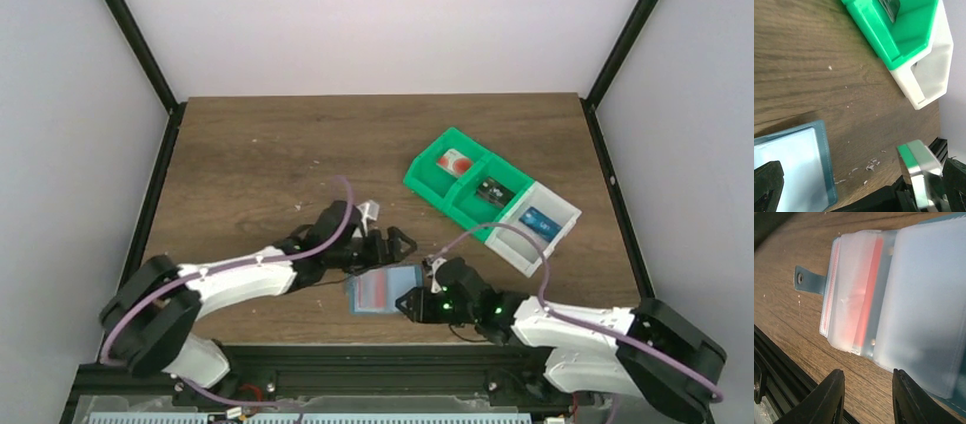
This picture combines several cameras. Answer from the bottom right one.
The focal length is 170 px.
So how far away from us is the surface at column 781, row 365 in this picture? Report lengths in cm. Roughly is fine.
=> Looks like 28 cm.
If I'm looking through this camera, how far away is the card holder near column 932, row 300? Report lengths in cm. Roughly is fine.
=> Roughly 10 cm from the viewpoint.
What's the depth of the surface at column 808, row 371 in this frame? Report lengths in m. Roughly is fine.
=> About 0.22 m from the camera.
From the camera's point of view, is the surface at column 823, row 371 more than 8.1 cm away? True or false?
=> true
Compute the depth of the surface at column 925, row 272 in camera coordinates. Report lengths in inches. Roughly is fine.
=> The surface at column 925, row 272 sits about 4 in away.
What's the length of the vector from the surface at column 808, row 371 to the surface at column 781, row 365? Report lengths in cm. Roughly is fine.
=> Approximately 9 cm.
